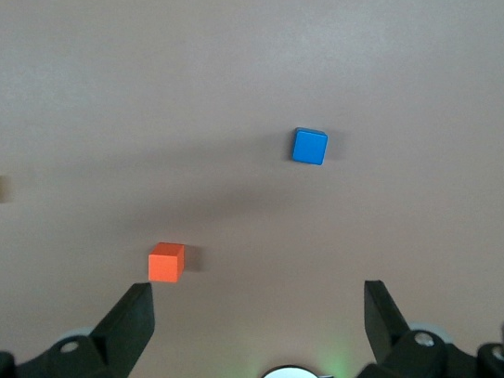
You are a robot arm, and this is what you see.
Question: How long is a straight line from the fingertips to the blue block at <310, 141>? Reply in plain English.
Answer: From the fingertips, the distance to the blue block at <310, 141> comes to 42.6 centimetres.

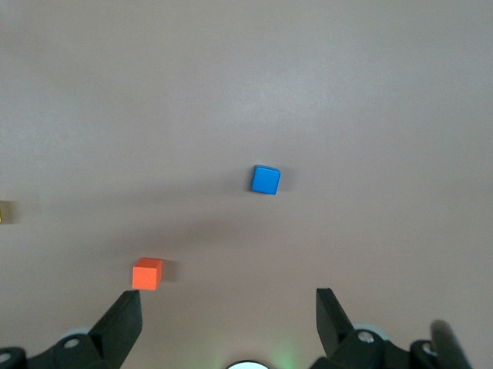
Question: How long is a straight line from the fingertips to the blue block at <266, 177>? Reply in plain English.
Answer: From the fingertips, the distance to the blue block at <266, 177> comes to 44.2 centimetres.

